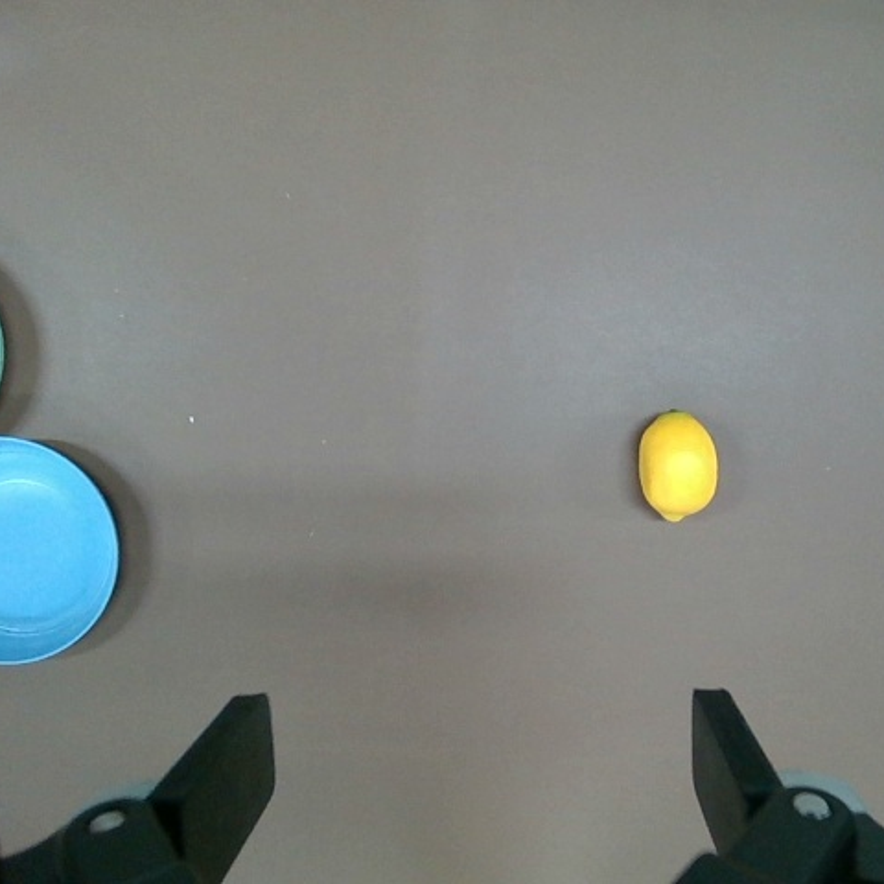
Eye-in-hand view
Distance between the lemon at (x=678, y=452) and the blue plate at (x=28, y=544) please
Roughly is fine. It comes to 57 cm.
